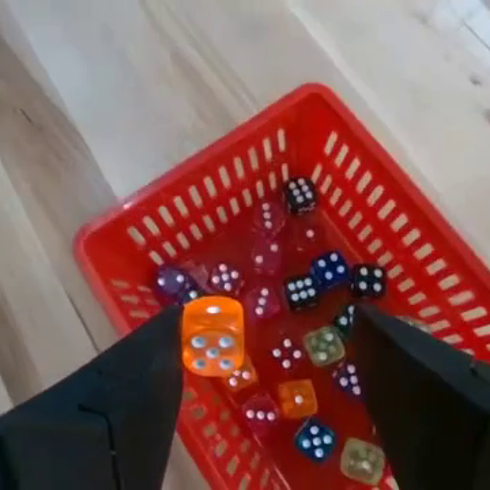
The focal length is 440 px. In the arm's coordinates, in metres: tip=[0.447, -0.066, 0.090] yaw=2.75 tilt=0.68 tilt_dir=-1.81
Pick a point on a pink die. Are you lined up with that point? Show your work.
Pink die: at (226, 278)
Spot straight below the gripper: (282, 347)
Offset right in the image ≈ -0.024 m
Offset up in the image ≈ 0.030 m
Image right, in the arm's axes = (cos(yaw), sin(yaw)) = (cos(2.75), sin(2.75)) = (-0.924, 0.382)
Image up, in the arm's axes = (-sin(yaw), cos(yaw)) = (-0.382, -0.924)
Move = offset right × image right + offset up × image up = -0.024 × (-0.924, 0.382) + 0.030 × (-0.382, -0.924) = (0.011, -0.037) m
Target = tip + move = (0.447, -0.066) + (0.011, -0.037) = (0.458, -0.103) m
Length of the move = √(0.011² + (-0.037)²) = 0.039 m
Lined up (within 0.02 m)? 0.039 ≥ 0.02, so no
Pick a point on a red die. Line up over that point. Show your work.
Red die: at (268, 223)
Spot straight below the gripper: (282, 347)
Offset right in the image ≈ -0.005 m
Offset up in the image ≈ 0.056 m
Image right, in the arm's axes = (cos(yaw), sin(yaw)) = (cos(2.75), sin(2.75)) = (-0.924, 0.382)
Image up, in the arm's axes = (-sin(yaw), cos(yaw)) = (-0.382, -0.924)
Move = offset right × image right + offset up × image up = -0.005 × (-0.924, 0.382) + 0.056 × (-0.382, -0.924) = (-0.017, -0.054) m
Target = tip + move = (0.447, -0.066) + (-0.017, -0.054) = (0.430, -0.120) m
Length of the move = √((-0.017)² + (-0.054)²) = 0.057 m
Lined up before the move (within 0.02 m)? 0.057 ≥ 0.02, so no
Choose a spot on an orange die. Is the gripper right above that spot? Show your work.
Orange die: at (298, 402)
Spot straight below the gripper: (282, 347)
Offset right in the image ≈ 0.006 m
Offset up in the image ≈ -0.022 m
Image right, in the arm's axes = (cos(yaw), sin(yaw)) = (cos(2.75), sin(2.75)) = (-0.924, 0.382)
Image up, in the arm's axes = (-sin(yaw), cos(yaw)) = (-0.382, -0.924)
Move = offset right × image right + offset up × image up = 0.006 × (-0.924, 0.382) + (-0.022) × (-0.382, -0.924) = (0.003, 0.023) m
Target = tip + move = (0.447, -0.066) + (0.003, 0.023) = (0.450, -0.043) m
Length of the move = √(0.003² + 0.023²) = 0.023 m
Lined up (within 0.02 m)? 0.023 ≥ 0.02, so no
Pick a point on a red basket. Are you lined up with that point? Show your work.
Red basket: at (308, 140)
Spot straight below the gripper: (282, 347)
Offset right in the image ≈ 0.014 m
Offset up in the image ≈ 0.082 m
Image right, in the arm's axes = (cos(yaw), sin(yaw)) = (cos(2.75), sin(2.75)) = (-0.924, 0.382)
Image up, in the arm's axes = (-sin(yaw), cos(yaw)) = (-0.382, -0.924)
Move = offset right × image right + offset up × image up = 0.014 × (-0.924, 0.382) + 0.082 × (-0.382, -0.924) = (-0.044, -0.070) m
Target = tip + move = (0.447, -0.066) + (-0.044, -0.070) = (0.403, -0.136) m
Length of the move = √((-0.044)² + (-0.070)²) = 0.083 m
Lined up (within 0.02 m)? 0.083 ≥ 0.02, so no
